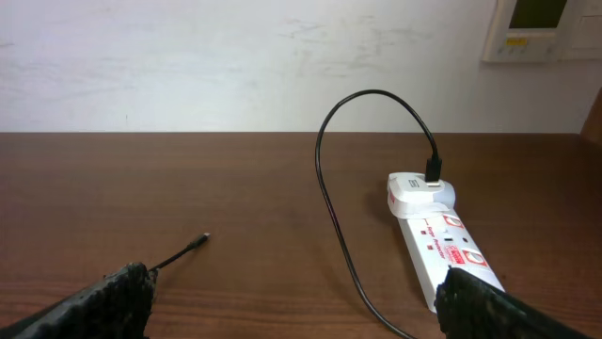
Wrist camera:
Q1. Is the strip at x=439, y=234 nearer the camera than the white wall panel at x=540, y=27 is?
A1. yes

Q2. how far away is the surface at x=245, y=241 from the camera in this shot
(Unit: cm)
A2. Seen from the camera, the surface at x=245, y=241 lies at a depth of 35.5 centimeters.

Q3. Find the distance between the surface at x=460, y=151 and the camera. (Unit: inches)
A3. The surface at x=460, y=151 has a depth from the camera of 21.5 inches.

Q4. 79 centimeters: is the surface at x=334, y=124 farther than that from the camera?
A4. no

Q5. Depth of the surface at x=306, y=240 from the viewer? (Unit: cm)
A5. In this image, the depth of the surface at x=306, y=240 is roughly 35.6 centimeters.

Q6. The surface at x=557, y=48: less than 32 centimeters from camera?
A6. no

